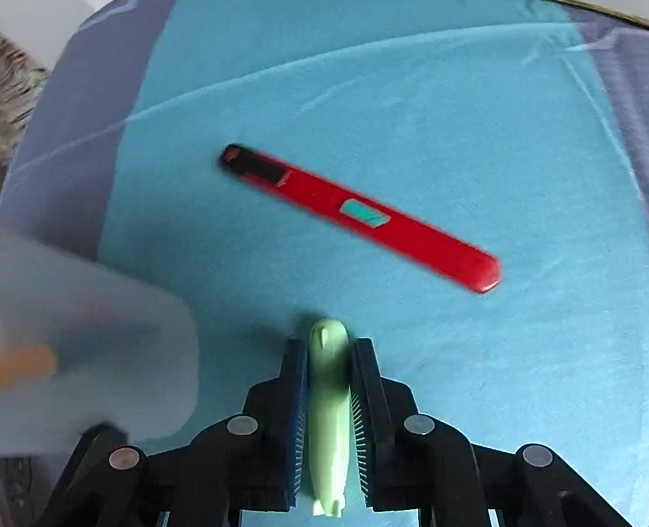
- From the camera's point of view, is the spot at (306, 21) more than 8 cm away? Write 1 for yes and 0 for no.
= 1
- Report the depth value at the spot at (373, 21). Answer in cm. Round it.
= 16
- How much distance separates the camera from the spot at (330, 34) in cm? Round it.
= 17
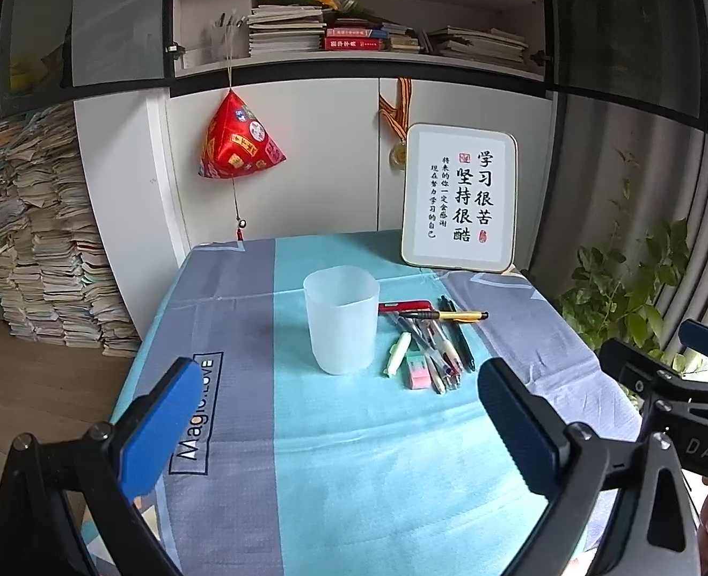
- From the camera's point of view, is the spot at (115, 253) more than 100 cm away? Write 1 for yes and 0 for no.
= 0
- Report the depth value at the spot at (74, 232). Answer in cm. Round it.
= 76
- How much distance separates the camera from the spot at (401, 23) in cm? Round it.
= 77
